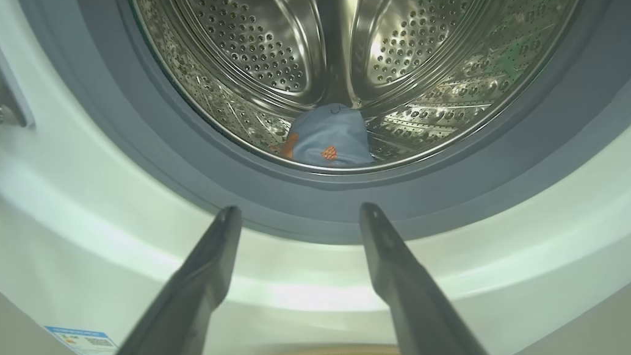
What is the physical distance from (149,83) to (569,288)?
383 millimetres

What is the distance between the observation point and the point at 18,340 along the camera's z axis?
396 mm

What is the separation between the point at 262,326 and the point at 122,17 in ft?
0.946

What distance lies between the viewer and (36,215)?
0.182 meters

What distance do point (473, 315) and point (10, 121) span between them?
39.5 centimetres

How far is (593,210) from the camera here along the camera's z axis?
0.724 feet

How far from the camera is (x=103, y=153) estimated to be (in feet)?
0.558

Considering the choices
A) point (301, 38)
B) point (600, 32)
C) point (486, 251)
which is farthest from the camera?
point (301, 38)

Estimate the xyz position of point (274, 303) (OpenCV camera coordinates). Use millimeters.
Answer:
(-37, 114, 276)

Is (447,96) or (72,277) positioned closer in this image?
(72,277)

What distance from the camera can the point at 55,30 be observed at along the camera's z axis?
0.393ft

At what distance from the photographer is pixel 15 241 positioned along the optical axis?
0.200m

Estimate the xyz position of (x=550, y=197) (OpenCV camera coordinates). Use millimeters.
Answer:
(169, 15, 216)

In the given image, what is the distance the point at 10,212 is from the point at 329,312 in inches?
10.10

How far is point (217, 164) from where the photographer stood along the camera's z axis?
0.692 ft

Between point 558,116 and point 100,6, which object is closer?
point 100,6

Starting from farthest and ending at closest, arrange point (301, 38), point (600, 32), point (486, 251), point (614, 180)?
point (301, 38)
point (486, 251)
point (614, 180)
point (600, 32)

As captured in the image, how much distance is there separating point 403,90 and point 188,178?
0.413m

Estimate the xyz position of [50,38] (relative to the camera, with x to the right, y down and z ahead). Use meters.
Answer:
(-0.117, -0.061, 0.121)

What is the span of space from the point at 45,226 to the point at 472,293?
33.6 cm

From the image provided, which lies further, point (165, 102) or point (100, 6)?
point (165, 102)

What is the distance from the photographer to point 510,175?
207mm

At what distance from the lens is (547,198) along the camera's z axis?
217mm
